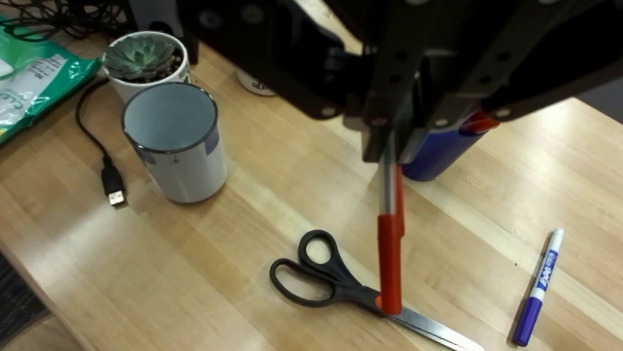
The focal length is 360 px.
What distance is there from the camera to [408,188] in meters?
0.42

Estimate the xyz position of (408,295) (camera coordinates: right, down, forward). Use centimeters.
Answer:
(9.6, 12.0, 36.3)

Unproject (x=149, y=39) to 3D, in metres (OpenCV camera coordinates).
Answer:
(-0.173, -0.145, 0.376)

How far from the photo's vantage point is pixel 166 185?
0.34 m

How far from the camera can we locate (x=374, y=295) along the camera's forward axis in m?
0.34

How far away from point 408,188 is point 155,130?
27.8 cm

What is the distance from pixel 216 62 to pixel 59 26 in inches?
7.86

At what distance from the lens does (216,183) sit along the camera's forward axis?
365mm

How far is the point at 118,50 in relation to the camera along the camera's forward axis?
363 mm

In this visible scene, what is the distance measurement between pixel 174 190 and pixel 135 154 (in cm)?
9.9

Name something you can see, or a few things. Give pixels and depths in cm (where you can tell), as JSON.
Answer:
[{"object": "cup", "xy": [431, 159], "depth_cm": 37.8}, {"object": "grey mug", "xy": [190, 165], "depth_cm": 31.4}, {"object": "purple marker", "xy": [538, 288]}, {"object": "slim pen", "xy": [390, 266]}, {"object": "potted succulent", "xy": [141, 58]}]

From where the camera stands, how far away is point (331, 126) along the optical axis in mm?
452

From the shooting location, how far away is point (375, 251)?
379 millimetres

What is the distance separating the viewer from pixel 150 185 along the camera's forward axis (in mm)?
386
